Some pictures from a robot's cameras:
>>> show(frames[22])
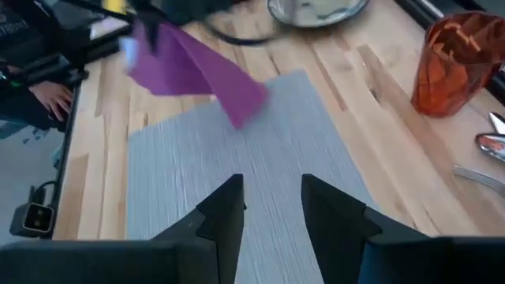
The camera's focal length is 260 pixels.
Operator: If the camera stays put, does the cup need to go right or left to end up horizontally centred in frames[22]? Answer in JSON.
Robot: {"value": "left"}
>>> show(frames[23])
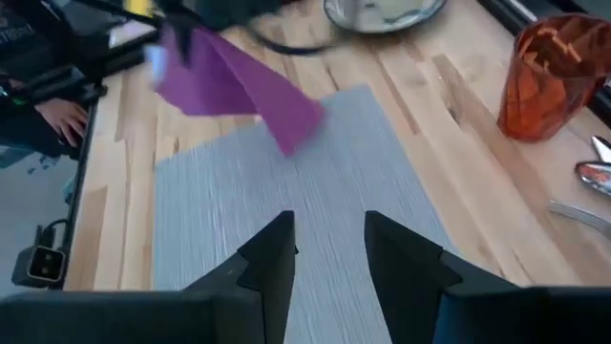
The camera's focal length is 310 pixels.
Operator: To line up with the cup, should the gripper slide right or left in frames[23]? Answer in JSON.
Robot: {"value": "right"}
